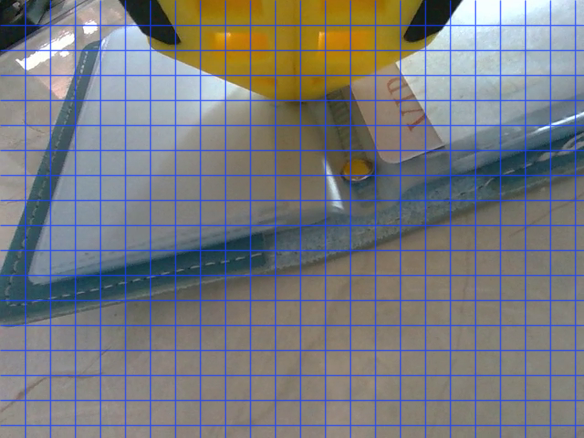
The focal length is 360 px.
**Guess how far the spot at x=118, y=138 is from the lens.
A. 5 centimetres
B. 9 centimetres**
B. 9 centimetres

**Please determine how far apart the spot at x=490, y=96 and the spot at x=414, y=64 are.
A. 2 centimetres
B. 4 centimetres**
A. 2 centimetres

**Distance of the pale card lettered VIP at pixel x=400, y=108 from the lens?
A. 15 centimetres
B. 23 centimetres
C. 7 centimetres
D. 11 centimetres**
C. 7 centimetres

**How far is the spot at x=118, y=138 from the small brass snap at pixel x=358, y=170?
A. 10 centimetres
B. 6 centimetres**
B. 6 centimetres

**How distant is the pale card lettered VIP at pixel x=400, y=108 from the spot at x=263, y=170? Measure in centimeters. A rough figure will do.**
3 centimetres

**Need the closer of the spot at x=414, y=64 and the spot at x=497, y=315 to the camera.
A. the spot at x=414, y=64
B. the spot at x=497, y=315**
B. the spot at x=497, y=315

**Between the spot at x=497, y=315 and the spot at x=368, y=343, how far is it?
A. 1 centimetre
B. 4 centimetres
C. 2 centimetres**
C. 2 centimetres

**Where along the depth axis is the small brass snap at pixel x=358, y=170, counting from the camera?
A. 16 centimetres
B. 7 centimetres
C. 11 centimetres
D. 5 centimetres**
B. 7 centimetres

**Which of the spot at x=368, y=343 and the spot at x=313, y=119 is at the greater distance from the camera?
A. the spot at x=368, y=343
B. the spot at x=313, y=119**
B. the spot at x=313, y=119

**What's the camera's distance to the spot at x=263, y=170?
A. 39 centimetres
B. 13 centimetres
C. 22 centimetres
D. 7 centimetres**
D. 7 centimetres

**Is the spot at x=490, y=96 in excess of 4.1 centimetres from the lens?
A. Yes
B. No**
A. Yes

